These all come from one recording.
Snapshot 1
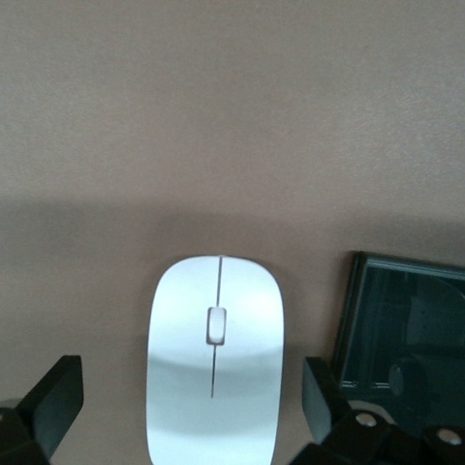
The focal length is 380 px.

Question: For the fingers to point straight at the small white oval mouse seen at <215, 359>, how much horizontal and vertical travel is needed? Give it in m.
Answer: Translate 0.010m to the right and 0.013m up.

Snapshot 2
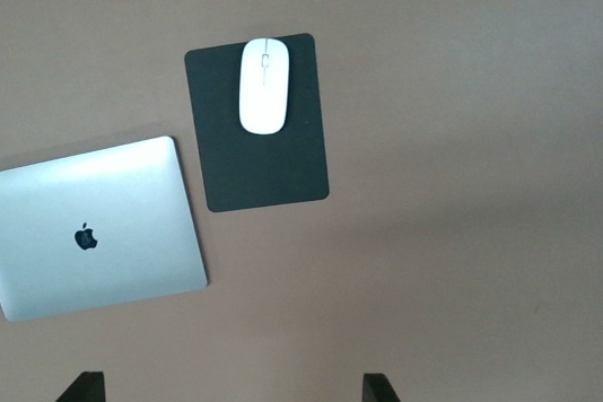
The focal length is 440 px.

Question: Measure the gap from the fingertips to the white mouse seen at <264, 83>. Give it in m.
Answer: It measures 0.440m.

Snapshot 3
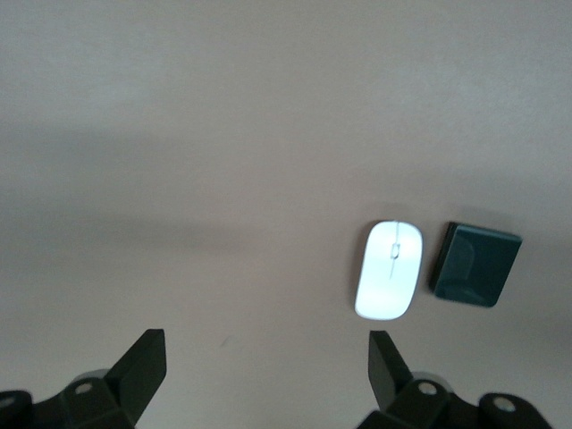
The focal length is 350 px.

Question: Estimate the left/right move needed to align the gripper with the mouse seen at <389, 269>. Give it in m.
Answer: That's 0.111m to the right.

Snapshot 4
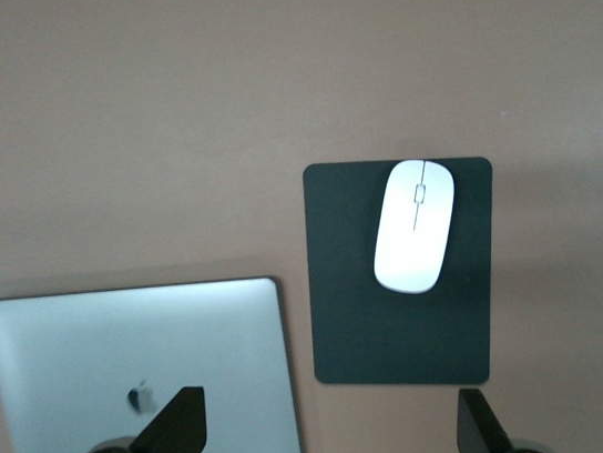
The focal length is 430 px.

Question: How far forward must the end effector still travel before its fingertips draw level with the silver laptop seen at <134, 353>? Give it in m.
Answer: That'd be 0.245m.

